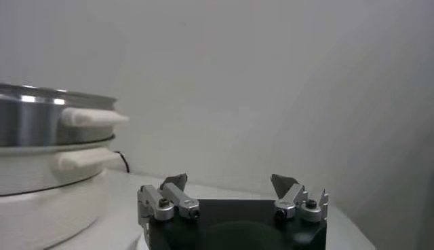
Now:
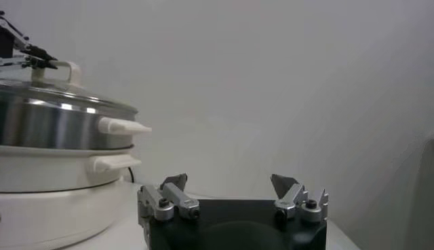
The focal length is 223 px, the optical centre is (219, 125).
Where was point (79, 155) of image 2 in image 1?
[41, 152]
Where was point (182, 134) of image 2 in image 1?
[176, 121]
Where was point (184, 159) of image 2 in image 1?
[180, 147]
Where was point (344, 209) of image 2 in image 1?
[352, 195]
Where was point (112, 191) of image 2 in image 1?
[91, 187]
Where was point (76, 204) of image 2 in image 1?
[45, 205]
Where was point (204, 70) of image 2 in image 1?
[196, 51]
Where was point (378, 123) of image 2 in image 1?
[391, 101]
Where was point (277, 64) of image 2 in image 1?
[276, 38]
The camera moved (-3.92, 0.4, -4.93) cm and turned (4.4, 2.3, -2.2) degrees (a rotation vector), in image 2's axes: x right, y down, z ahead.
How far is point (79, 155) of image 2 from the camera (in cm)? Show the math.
In image 1: (41, 152)
Lens distortion: small
Corrected for the turn = (41, 152) rotated by (-4.4, -2.3, 2.2) degrees = (22, 163)
Disparity in x = 22 − 79 = -57 px
Pixels from centre = 22 − 219 = -197 px
Depth = (focal length × move right − pixels from centre × move ahead) ÷ disparity = (223 × (-3.92) − (-197) × (-4.93)) ÷ (-57) = (-874.16 − 971.21) ÷ (-57) = -1845.37 ÷ (-57) = 32.4 cm
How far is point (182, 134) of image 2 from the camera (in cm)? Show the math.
In image 1: (176, 121)
Lens distortion: small
Corrected for the turn = (176, 121) rotated by (-4.4, -2.3, 2.2) degrees = (166, 136)
Disparity in x = 166 − 182 = -16 px
Pixels from centre = 166 − 219 = -53 px
Depth = (focal length × move right − pixels from centre × move ahead) ÷ disparity = (223 × (-3.92) − (-53) × (-4.93)) ÷ (-16) = (-874.16 − 261.29) ÷ (-16) = -1135.45 ÷ (-16) = 71.0 cm
